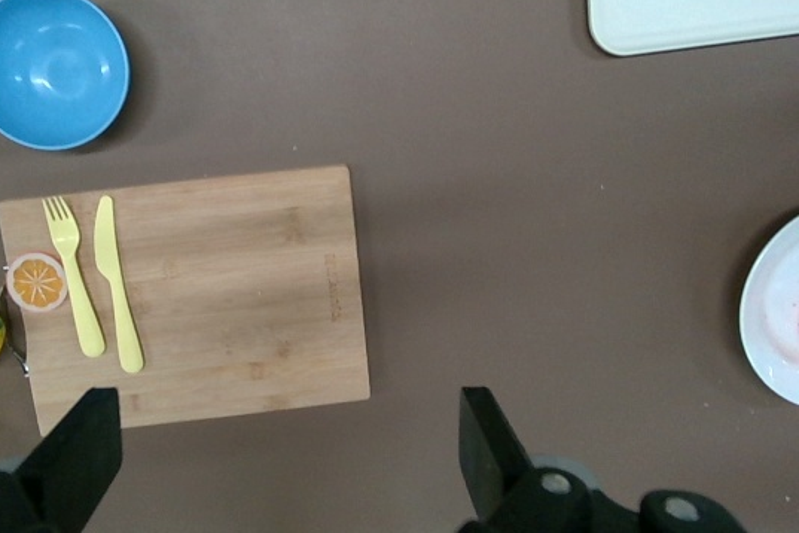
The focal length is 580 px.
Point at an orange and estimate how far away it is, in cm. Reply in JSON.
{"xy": [36, 286], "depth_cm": 54.2}
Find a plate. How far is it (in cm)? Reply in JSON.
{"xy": [771, 294], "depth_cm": 59.2}
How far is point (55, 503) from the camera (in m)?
0.12
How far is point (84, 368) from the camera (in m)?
0.56
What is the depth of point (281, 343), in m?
0.57
